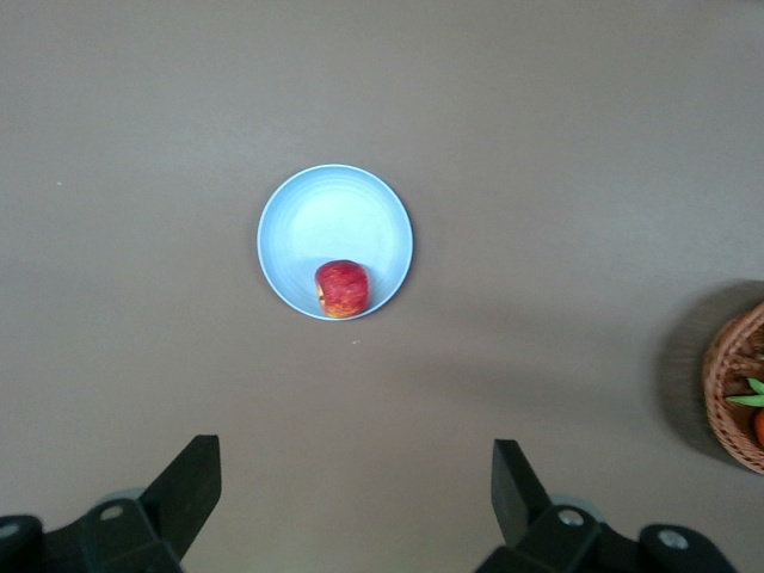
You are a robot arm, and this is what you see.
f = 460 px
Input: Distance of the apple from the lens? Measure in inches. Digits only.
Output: 21.8
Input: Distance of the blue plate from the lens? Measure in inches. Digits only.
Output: 24.0
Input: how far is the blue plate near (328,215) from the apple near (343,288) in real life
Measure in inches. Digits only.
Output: 4.5
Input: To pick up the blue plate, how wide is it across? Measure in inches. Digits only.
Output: 8.0
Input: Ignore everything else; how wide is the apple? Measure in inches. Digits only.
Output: 2.6
